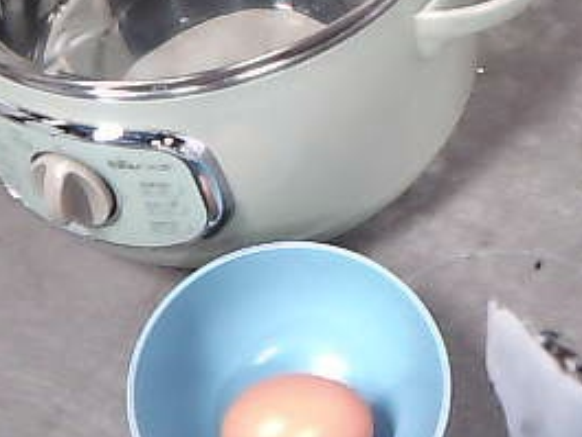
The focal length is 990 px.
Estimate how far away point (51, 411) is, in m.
0.442
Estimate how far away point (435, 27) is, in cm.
37.9
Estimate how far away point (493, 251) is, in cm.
44.3
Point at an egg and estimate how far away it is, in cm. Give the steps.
Location: (297, 429)
Edge pixels: (220, 431), (372, 431)
Apparent size = 372 - 220 = 152 px
Actual size: about 5.8 cm
Distance = focal length * actual size / apparent size = 990 * 5.8 / 152 = 37.8 cm
